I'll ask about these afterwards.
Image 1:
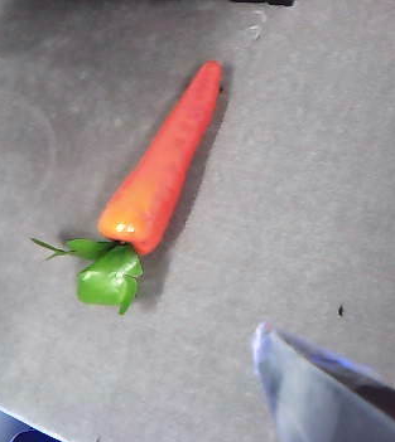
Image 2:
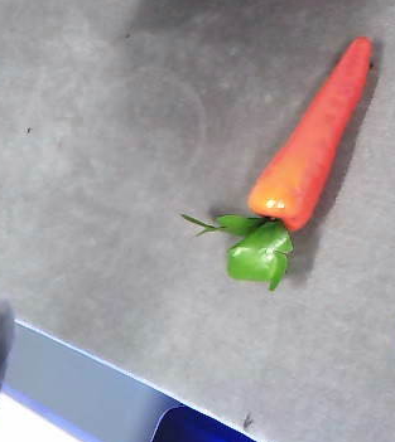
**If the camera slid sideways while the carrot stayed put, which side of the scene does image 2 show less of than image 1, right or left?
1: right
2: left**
1

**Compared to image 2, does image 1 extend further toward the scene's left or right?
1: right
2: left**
1

